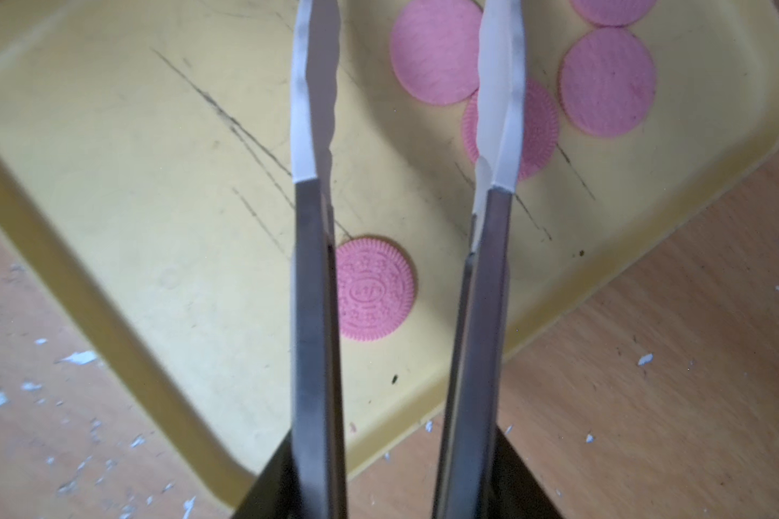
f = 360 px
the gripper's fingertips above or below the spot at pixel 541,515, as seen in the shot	Above.
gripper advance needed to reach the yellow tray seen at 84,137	84 mm.
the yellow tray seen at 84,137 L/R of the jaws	Left.
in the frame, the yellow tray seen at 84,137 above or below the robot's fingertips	Above.
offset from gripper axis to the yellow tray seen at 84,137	123 mm left, 55 mm up.
